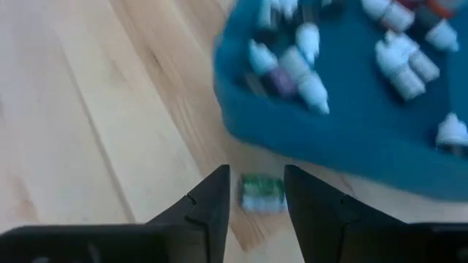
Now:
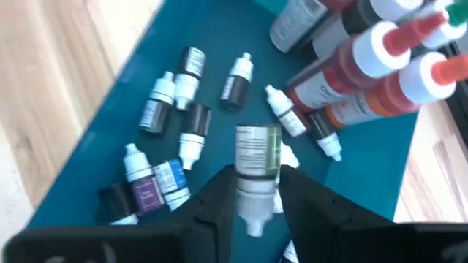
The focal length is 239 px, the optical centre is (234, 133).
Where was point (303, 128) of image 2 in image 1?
[410, 21]
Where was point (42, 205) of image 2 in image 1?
[227, 23]
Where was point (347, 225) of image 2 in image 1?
on the gripper
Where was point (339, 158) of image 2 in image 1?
[456, 47]
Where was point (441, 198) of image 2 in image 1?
out of view
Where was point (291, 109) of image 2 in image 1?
[391, 6]
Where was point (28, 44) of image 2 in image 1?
out of view
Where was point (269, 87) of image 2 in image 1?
out of view
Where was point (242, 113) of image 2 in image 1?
[340, 25]
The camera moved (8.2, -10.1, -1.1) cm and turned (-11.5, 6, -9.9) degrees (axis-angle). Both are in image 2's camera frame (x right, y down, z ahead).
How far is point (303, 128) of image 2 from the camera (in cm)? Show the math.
Same point in image 1: (410, 21)
Lens distortion: small
Without the rotation = (410, 21) rotated by (11.5, -6, 9.9) degrees = (411, 0)
Disparity in y = 0 - 128 = -128 px
Pixels from centre = 0 - 133 = -133 px
Depth = (focal length × move down - pixels from centre × move ahead) / disparity = (239 × (-10.1) - (-133) × (-1.1)) / (-128) = (-2413.9 - 146.3) / (-128) = -2560.2 / (-128) = 20.0 cm
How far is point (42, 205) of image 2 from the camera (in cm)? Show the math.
Same point in image 1: (227, 23)
Lens distortion: small
Without the rotation = (227, 23) rotated by (11.5, -6, 9.9) degrees = (225, -44)
Disparity in y = -44 - 205 = -249 px
Pixels from centre = -44 - 133 = -177 px
Depth = (focal length × move down - pixels from centre × move ahead) / disparity = (239 × (-10.1) - (-177) × (-1.1)) / (-249) = (-2413.9 - 194.7) / (-249) = -2608.6 / (-249) = 10.5 cm
